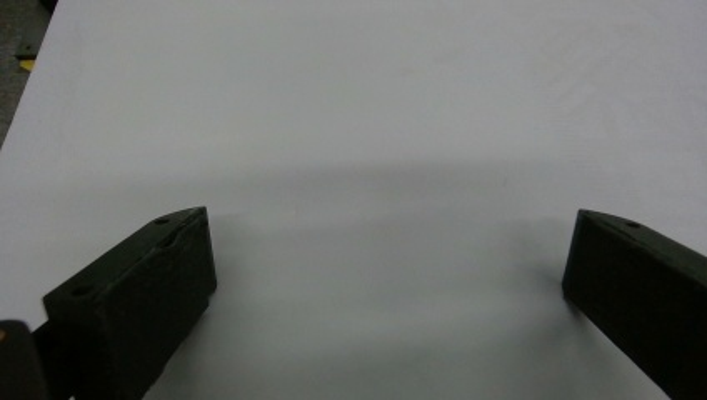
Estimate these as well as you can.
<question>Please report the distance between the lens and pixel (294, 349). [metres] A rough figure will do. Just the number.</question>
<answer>0.10</answer>
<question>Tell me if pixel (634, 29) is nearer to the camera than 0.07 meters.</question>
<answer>No</answer>
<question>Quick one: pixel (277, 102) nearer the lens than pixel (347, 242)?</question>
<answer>No</answer>
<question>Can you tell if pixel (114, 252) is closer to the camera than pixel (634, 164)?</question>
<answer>Yes</answer>
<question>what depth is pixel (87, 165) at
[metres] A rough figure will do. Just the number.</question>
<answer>0.12</answer>
